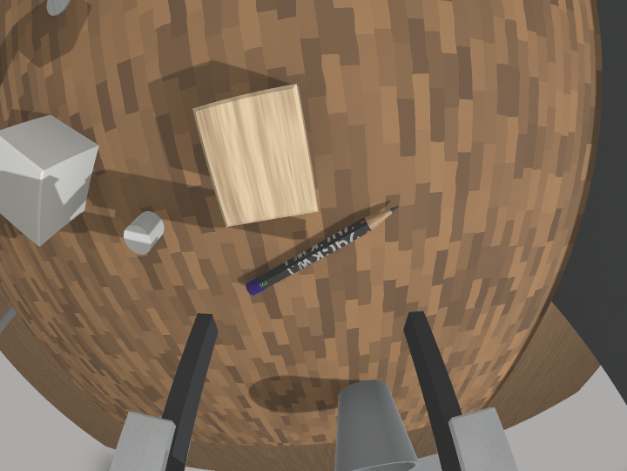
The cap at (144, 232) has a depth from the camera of 13.1 cm.
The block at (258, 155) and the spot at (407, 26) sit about 9.8 cm from each other.
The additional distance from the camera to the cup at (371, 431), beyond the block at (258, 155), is 9.6 cm.
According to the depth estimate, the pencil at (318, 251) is 15.2 cm from the camera.
